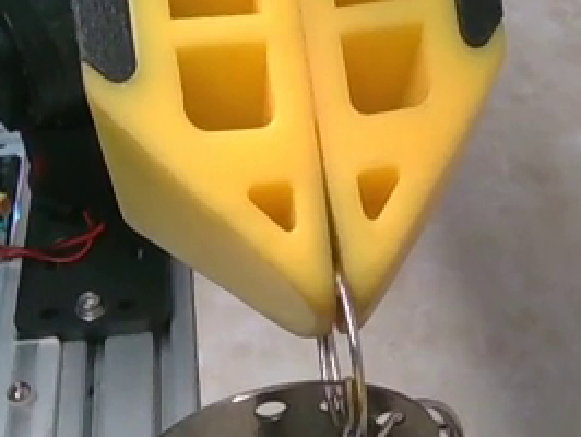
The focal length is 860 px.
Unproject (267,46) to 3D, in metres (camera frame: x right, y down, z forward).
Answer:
(-0.003, -0.020, 0.100)

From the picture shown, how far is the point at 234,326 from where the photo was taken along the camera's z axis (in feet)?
1.335

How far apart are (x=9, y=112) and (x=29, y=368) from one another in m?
0.113

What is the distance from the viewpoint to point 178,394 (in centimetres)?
38.4

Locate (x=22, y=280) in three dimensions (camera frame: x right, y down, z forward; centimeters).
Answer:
(-12.8, 3.0, 42.6)

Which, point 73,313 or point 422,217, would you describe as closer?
point 422,217

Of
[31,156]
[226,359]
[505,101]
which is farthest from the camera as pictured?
[505,101]

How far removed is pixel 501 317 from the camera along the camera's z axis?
0.403 m

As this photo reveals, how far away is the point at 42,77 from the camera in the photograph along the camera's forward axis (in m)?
0.359

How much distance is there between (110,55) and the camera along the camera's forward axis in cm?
9.8

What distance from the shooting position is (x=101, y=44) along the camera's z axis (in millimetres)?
98

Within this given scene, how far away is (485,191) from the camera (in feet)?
1.530

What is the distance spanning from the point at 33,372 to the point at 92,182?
0.311 feet

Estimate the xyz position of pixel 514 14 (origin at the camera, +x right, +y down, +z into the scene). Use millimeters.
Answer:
(158, -145, 594)

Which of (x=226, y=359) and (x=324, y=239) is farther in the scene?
(x=226, y=359)

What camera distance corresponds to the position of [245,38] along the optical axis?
100 mm

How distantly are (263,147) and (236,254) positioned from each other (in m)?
0.013

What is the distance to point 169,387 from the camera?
1.271 ft

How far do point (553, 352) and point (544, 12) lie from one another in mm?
300

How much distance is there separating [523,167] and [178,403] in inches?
9.14

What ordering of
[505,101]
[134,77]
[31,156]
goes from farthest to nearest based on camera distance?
[505,101] > [31,156] > [134,77]

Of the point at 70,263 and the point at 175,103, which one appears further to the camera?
the point at 70,263
